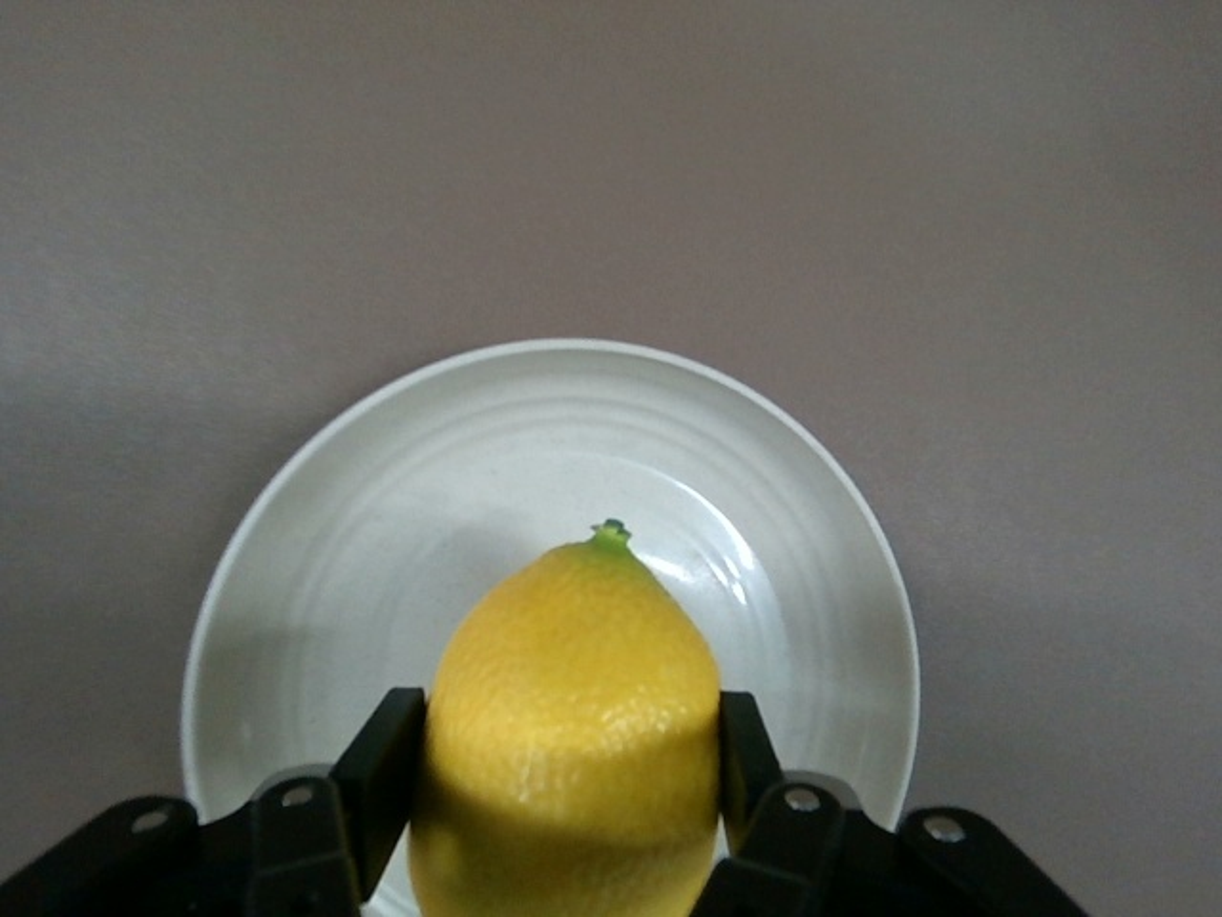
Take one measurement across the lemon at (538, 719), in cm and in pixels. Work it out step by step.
Actual span: about 5.7 cm
Opposite edges: (426, 719), (716, 719)
Apparent span = 716 - 426 = 290 px
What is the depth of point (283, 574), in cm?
19.5
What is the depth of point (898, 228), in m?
0.241
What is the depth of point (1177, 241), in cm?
25.8
